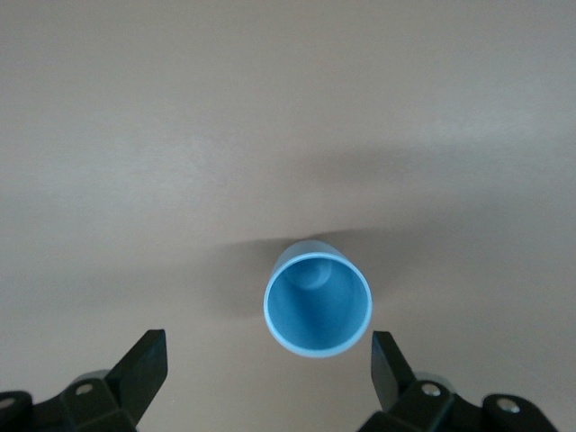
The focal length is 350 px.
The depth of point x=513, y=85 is 32.5 cm.
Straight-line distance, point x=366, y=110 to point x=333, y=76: 4.3 cm.
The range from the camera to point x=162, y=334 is 14.9 cm.
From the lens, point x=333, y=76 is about 32.0 cm away.
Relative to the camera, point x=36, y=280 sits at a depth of 33.8 cm.
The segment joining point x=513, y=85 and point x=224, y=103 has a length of 27.1 cm.
